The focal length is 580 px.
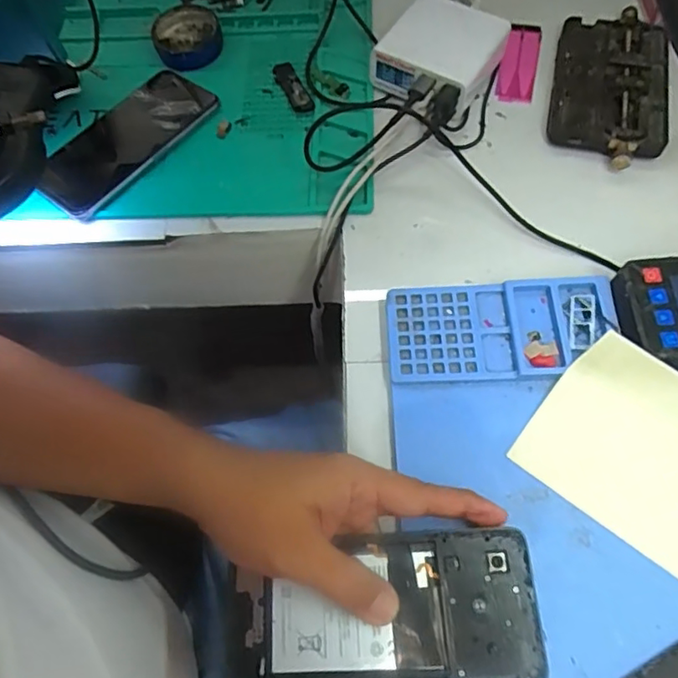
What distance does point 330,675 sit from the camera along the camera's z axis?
0.983 ft

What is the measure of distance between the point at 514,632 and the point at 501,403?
0.431 feet

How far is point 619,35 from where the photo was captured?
0.50m

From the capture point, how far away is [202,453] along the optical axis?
12.80 inches

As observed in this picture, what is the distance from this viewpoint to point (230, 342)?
4.044 feet

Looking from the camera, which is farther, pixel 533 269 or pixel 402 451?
pixel 533 269

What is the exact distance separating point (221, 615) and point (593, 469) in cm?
29.6

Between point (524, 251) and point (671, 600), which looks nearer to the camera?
point (671, 600)

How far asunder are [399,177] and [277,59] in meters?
0.19

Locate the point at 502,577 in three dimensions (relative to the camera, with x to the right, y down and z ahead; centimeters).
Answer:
(8.6, 12.6, 31.1)

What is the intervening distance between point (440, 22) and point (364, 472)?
381 millimetres

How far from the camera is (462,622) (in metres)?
0.30

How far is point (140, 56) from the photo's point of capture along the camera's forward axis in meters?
0.55

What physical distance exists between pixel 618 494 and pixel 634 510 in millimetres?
13

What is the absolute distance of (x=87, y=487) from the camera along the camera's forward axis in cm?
37.2

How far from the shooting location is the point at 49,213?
0.46m

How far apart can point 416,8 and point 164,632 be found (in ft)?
1.71

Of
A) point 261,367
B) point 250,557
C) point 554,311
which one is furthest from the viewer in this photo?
point 261,367

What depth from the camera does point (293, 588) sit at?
31.7 cm

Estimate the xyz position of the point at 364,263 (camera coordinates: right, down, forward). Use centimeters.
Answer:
(1.9, -5.7, 43.6)

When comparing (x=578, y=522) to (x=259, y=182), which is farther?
(x=259, y=182)

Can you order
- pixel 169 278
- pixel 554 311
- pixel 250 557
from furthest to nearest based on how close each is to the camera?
pixel 169 278, pixel 554 311, pixel 250 557

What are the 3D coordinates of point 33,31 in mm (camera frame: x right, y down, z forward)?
(-209, -210, 389)
